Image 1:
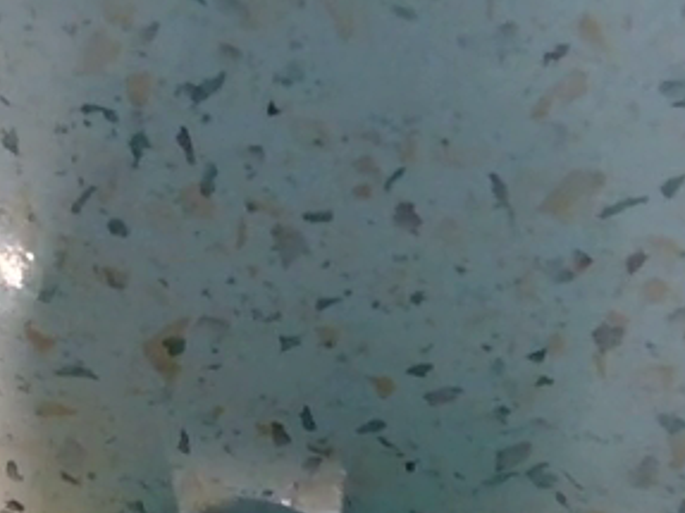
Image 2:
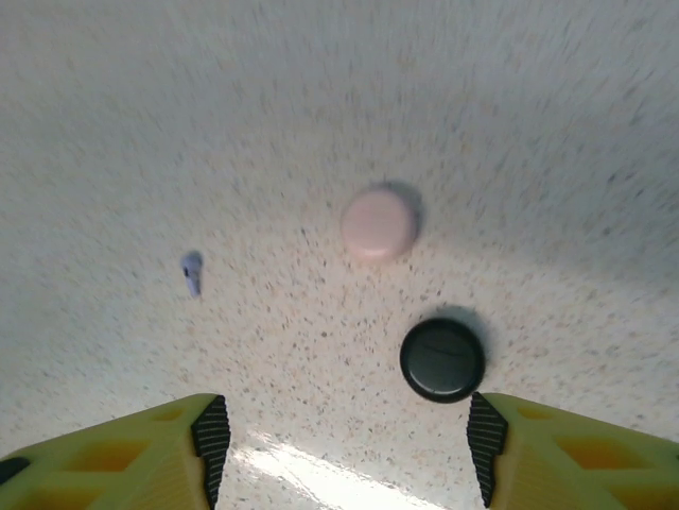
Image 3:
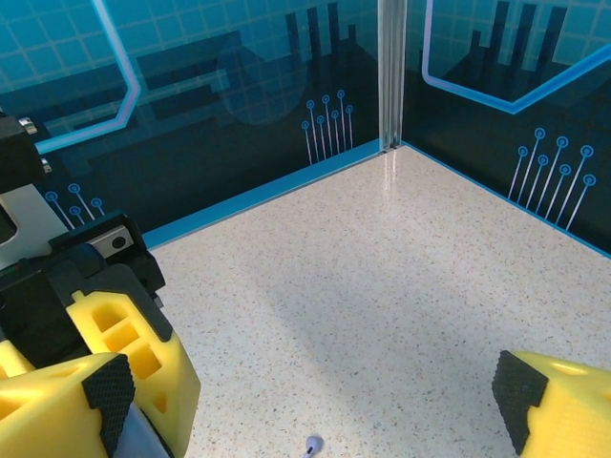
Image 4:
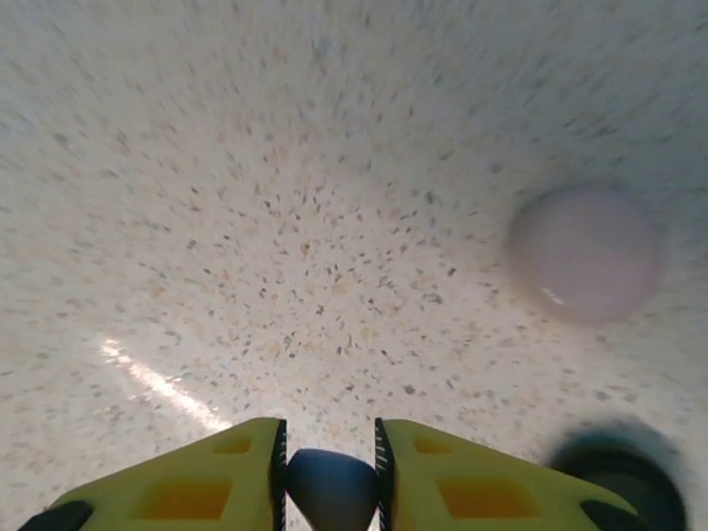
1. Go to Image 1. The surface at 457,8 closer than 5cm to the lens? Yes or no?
no
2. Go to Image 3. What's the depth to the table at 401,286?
Depth: 54.5cm.
